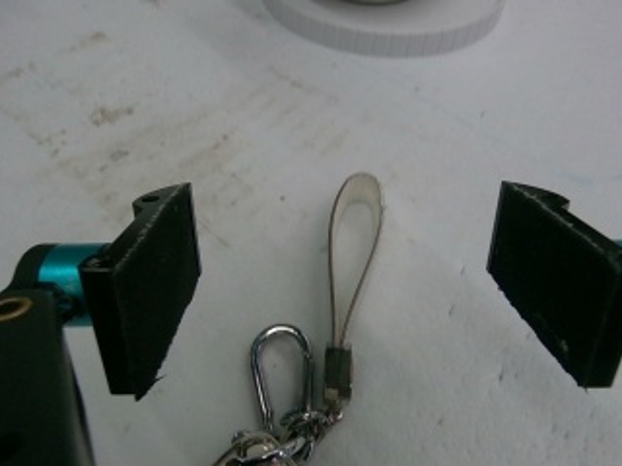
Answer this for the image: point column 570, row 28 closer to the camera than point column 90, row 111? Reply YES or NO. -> NO
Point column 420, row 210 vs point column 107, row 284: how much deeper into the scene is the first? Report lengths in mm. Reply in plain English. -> Around 109 millimetres, I think.
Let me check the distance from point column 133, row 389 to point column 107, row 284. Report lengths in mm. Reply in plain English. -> Around 21 millimetres, point to point.
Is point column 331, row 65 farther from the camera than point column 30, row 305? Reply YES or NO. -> YES
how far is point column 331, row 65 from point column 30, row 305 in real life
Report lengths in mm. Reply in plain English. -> Around 209 millimetres.
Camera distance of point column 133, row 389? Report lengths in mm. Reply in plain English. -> Looks like 78 millimetres.
